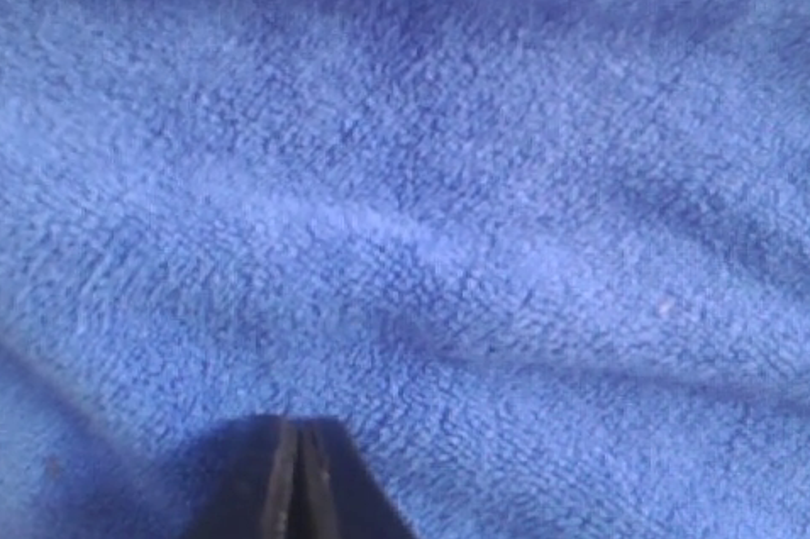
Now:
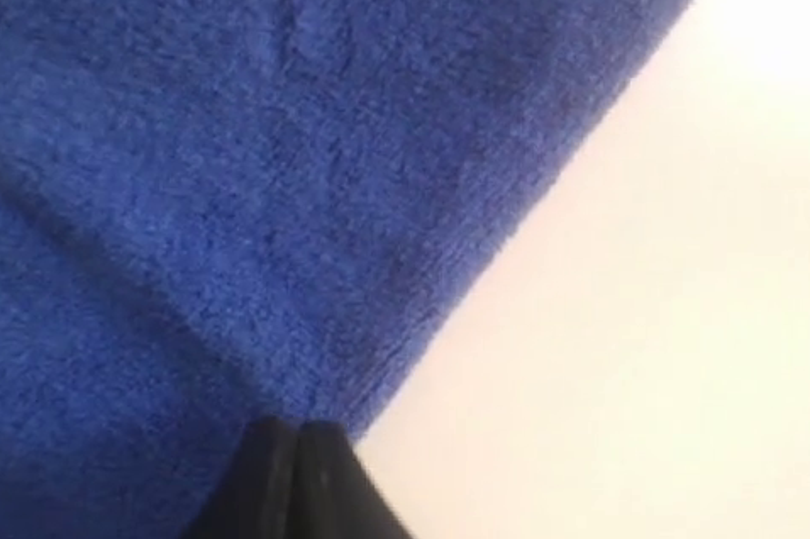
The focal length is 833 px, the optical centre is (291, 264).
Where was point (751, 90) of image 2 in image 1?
out of view
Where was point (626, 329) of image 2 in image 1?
out of view
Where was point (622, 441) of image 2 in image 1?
out of view
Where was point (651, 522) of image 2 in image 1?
out of view
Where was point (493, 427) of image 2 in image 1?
out of view
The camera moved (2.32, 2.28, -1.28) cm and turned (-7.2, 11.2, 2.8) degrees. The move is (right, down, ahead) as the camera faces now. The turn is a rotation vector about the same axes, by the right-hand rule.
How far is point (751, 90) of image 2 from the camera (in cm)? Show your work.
Match in image 1: out of view, so can't triangulate
Depth by eye ≈ 15.7 cm
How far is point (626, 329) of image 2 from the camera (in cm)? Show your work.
Match in image 1: out of view, so can't triangulate
Depth by eye ≈ 16.3 cm
